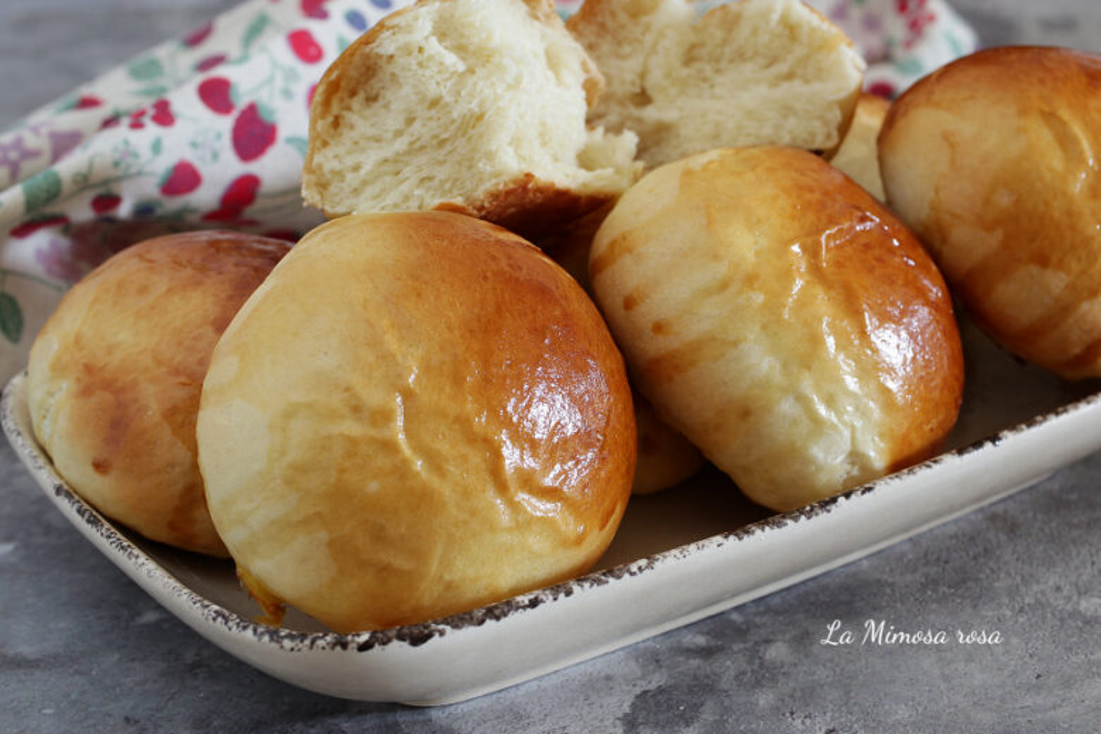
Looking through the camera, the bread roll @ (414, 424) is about 12.2 inches away.
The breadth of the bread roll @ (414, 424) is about 3.3 inches.
